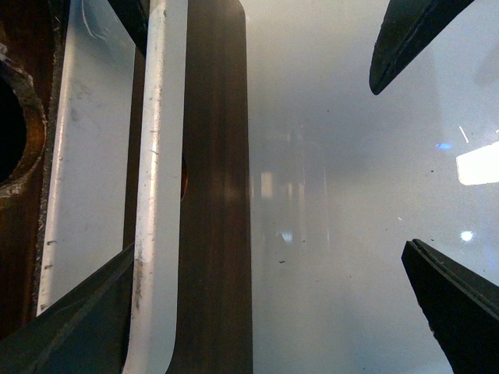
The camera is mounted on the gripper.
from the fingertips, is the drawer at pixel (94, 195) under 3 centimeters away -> No
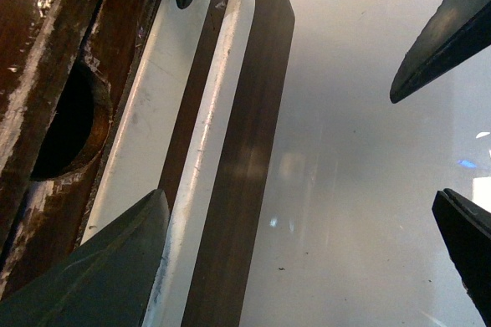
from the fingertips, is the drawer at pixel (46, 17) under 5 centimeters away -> No
